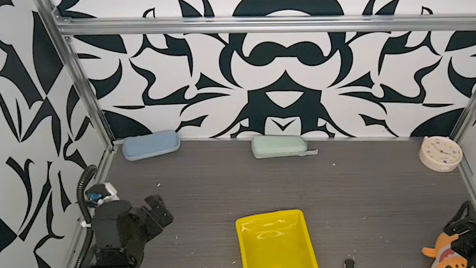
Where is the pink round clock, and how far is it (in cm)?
(440, 153), 116.5 cm
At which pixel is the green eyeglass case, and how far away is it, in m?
(262, 147), 1.171 m
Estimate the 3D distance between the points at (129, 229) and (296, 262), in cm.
49.2
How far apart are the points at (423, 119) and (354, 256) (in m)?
0.558
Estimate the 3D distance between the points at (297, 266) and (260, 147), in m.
0.411
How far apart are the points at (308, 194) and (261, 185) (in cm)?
14.4
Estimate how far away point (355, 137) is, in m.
1.278
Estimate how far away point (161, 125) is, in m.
1.241
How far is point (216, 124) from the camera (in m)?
1.243
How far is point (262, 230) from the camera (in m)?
1.014
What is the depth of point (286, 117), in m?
1.217
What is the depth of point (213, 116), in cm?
121.4
